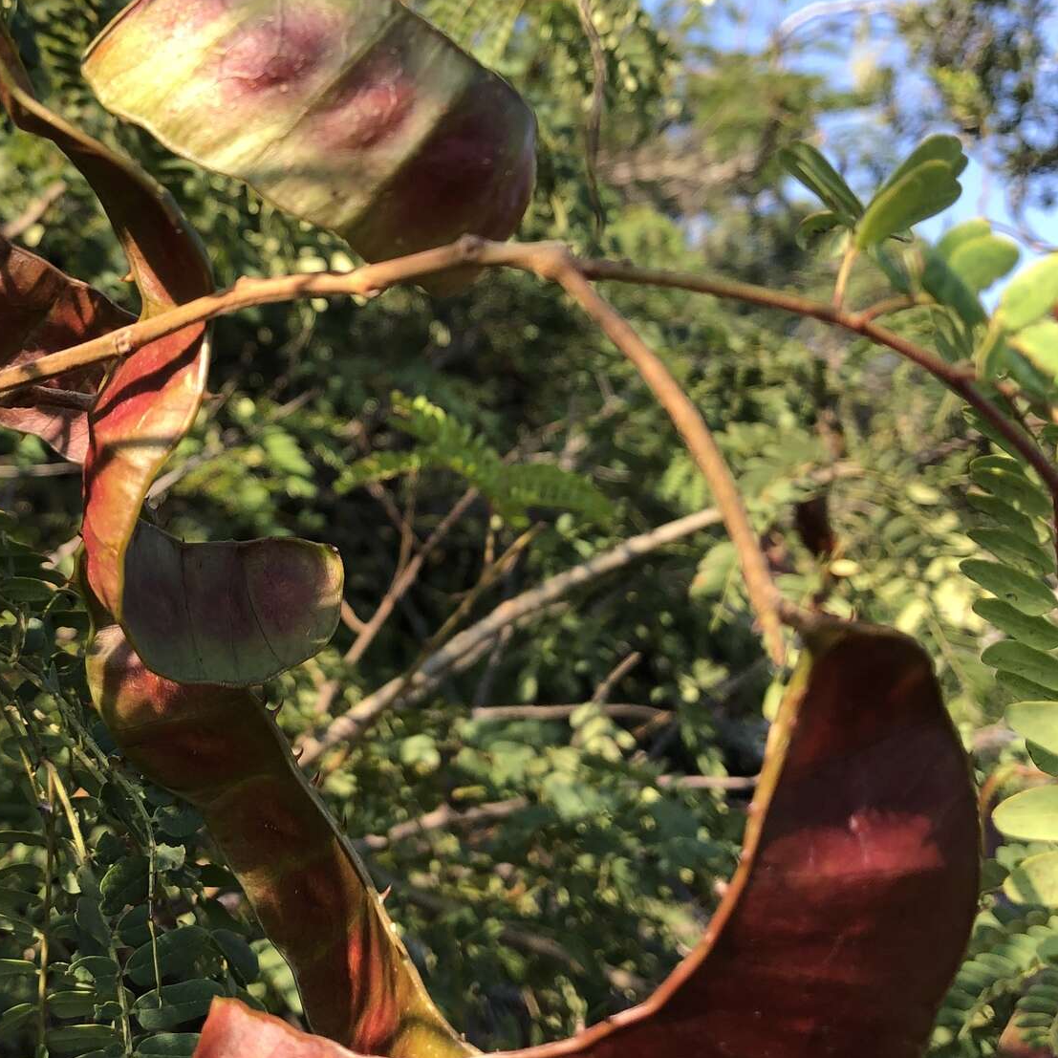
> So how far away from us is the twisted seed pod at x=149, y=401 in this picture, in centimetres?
18.1
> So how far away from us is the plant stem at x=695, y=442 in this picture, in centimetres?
14.6
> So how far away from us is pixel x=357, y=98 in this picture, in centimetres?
16.6
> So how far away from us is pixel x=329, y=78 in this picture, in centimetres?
16.6
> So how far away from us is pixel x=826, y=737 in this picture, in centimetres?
14.9
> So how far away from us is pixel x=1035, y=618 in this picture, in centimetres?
22.4
